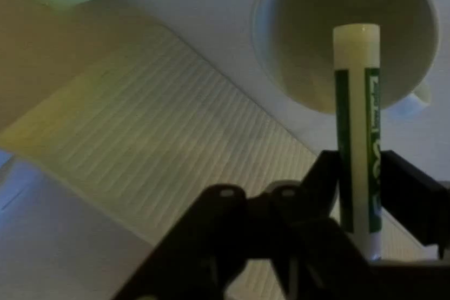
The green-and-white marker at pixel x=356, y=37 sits 143 millimetres from the camera.
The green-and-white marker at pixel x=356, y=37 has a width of 15 millimetres.
